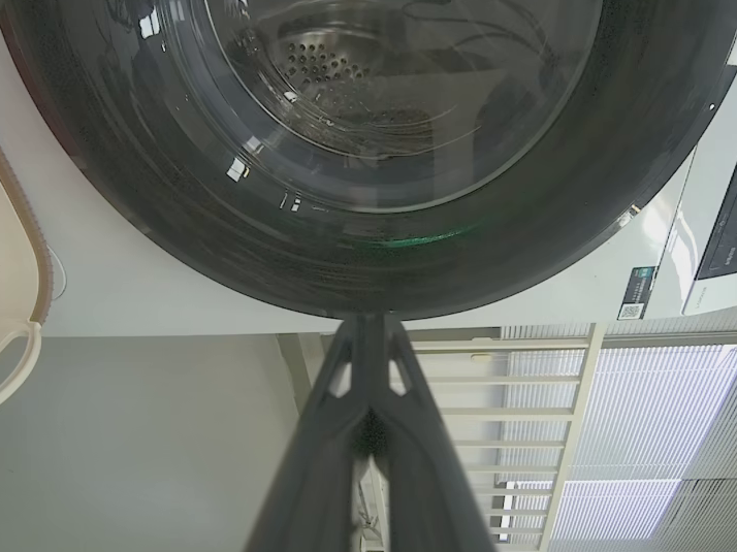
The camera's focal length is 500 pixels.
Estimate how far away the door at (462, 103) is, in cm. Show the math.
Real size: about 48.7 cm
Edges: (39, 103), (716, 103)
Apparent size = 716 - 39 = 677 px
Depth = focal length * real size / apparent size = 500 * 48.7 / 677 = 36.0 cm
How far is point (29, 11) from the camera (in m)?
0.34
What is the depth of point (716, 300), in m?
0.52
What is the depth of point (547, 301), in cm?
52.2
